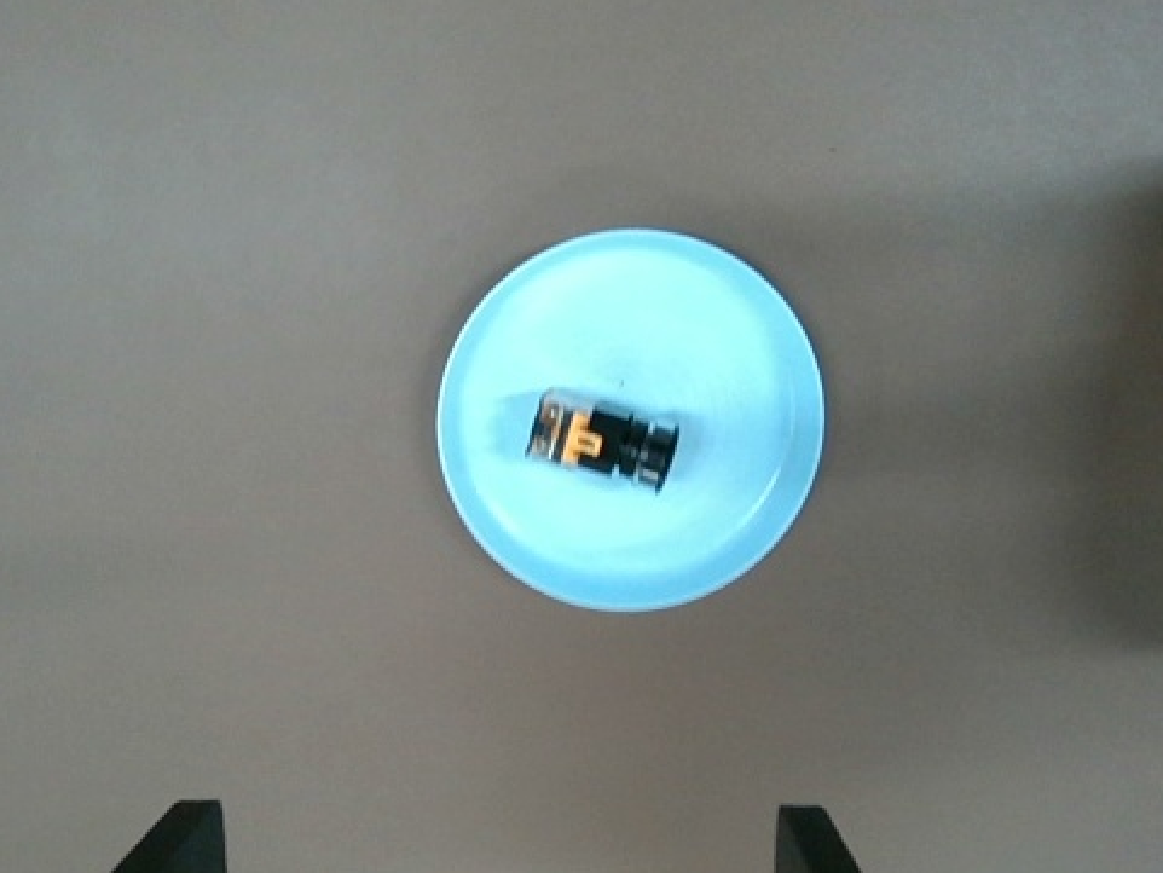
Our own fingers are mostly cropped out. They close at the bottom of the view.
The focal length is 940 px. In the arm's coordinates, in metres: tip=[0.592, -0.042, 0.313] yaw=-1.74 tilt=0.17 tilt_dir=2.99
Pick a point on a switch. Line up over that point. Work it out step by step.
Switch: pixel (600, 436)
Spot straight below the gripper: (535, 469)
Error right in the picture ≈ 0.031 m
Error up in the picture ≈ 0.021 m
Picture right, in the arm's axes = (cos(yaw), sin(yaw)) = (cos(-1.74), sin(-1.74)) = (-0.168, -0.986)
Picture up, in the arm's axes = (-sin(yaw), cos(yaw)) = (0.986, -0.168)
Move = error right · picture right + error up · picture up = 0.031 · (-0.168, -0.986) + 0.021 · (0.986, -0.168) = (0.015, -0.034) m
Goal = tip + move = (0.592, -0.042) + (0.015, -0.034) = (0.607, -0.076) m
Length of the move = √(0.015² + (-0.034)²) = 0.037 m
Lined up before the move (within 0.02 m)? 0.037 ≥ 0.02, so no
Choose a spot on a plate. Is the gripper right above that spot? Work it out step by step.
Plate: pixel (726, 347)
Spot straight below the gripper: (535, 469)
Error right in the picture ≈ 0.093 m
Error up in the picture ≈ 0.059 m
Picture right, in the arm's axes = (cos(yaw), sin(yaw)) = (cos(-1.74), sin(-1.74)) = (-0.168, -0.986)
Picture up, in the arm's axes = (-sin(yaw), cos(yaw)) = (0.986, -0.168)
Move = error right · picture right + error up · picture up = 0.093 · (-0.168, -0.986) + 0.059 · (0.986, -0.168) = (0.043, -0.102) m
Goal = tip + move = (0.592, -0.042) + (0.043, -0.102) = (0.635, -0.144) m
Length of the move = √(0.043² + (-0.102)²) = 0.111 m
Lined up (within 0.02 m)? 0.111 ≥ 0.02, so no
